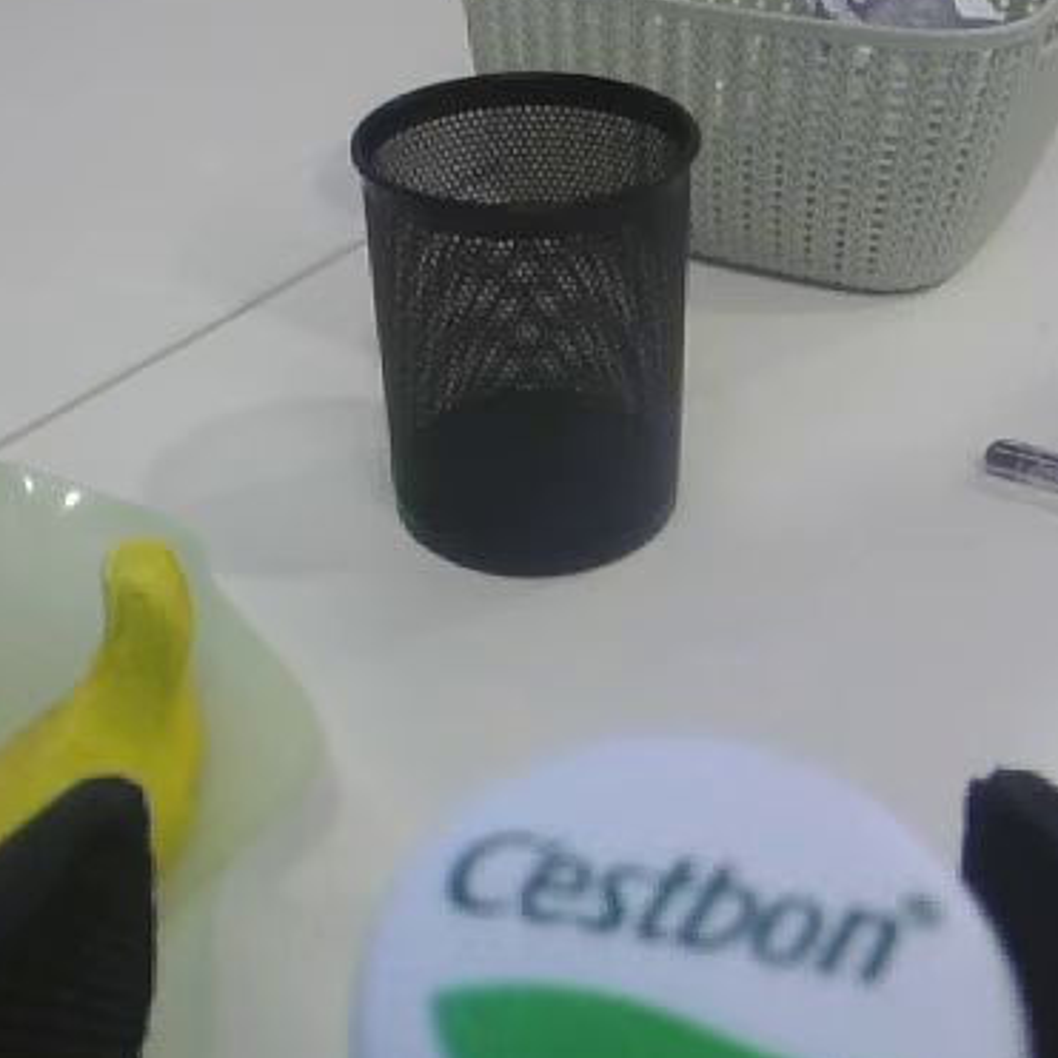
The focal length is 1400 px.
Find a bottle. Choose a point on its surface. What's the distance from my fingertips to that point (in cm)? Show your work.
Where the fingertips would meet: pixel (557, 873), depth: about 12.0 cm
Bottle: pixel (680, 990), depth: about 6.5 cm
Ahead = object depth - fingertip depth = 6.5 - 12.0 = -5.5 cm
Right of the fingertips: about 0.5 cm
Down from the fingertips: about -0.9 cm
Straight-line distance = sqrt(ahead^2 + right^2 + down^2) = sqrt((-5.5)^2 + 0.5^2 + (-0.9)^2) = 5.6 cm
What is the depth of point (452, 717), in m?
0.32
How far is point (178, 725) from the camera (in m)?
0.24
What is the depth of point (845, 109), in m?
0.43
